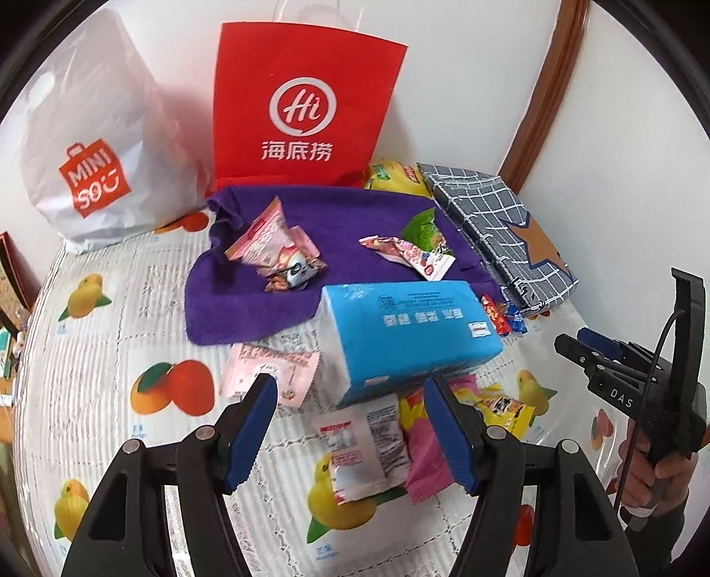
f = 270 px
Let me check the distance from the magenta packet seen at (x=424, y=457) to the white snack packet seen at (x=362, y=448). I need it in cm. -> 4.6 centimeters.
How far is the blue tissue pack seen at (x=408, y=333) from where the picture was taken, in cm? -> 20.6 centimeters.
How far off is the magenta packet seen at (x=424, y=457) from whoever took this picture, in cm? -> 15.3 centimeters.
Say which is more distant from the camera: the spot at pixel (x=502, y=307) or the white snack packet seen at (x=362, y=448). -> The spot at pixel (x=502, y=307).
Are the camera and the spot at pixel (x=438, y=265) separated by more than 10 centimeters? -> Yes.
